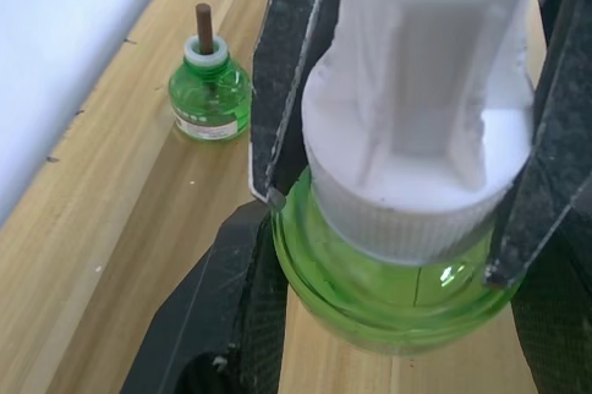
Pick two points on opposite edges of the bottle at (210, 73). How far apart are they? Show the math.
True size ≈ 6.7 cm
Endpoints: (210, 23), (210, 140)
Apparent size = 140 - 23 = 117 px
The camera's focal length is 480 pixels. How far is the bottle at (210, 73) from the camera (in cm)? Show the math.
Distance from the camera = focal length * true size / apparent size = 480 * 6.7 / 117 = 27.5 cm
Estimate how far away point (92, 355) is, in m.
0.214
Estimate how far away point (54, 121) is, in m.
0.306
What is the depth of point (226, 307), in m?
0.062
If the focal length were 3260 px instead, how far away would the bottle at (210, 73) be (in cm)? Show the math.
Distance from the camera = focal length * true size / apparent size = 3260 * 6.7 / 117 = 186.7 cm
